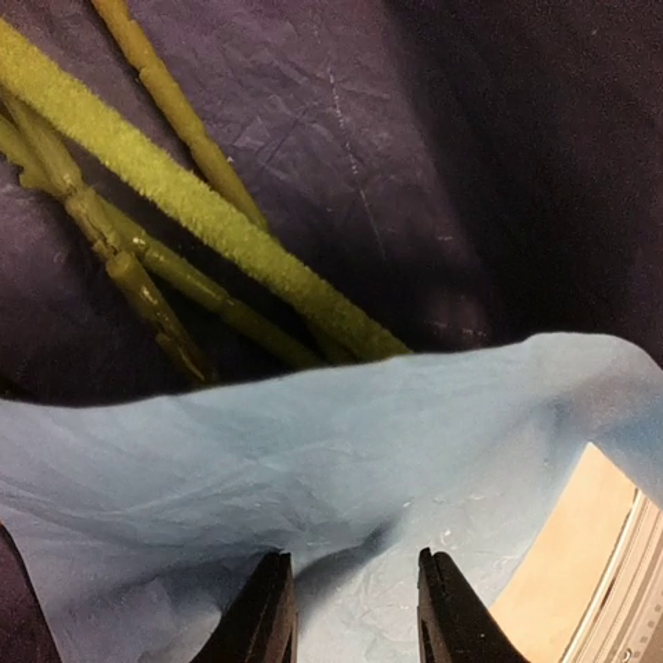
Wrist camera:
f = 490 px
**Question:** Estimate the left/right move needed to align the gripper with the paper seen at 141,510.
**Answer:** 1.5 inches to the left.

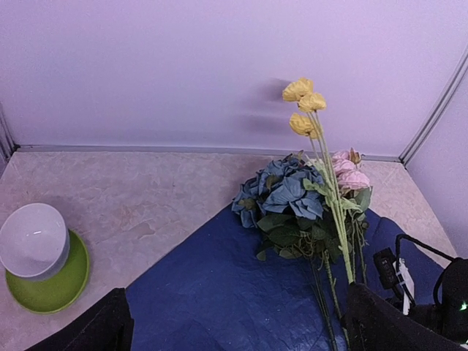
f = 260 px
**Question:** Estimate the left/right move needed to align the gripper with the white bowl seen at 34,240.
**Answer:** 12.1 inches to the left.

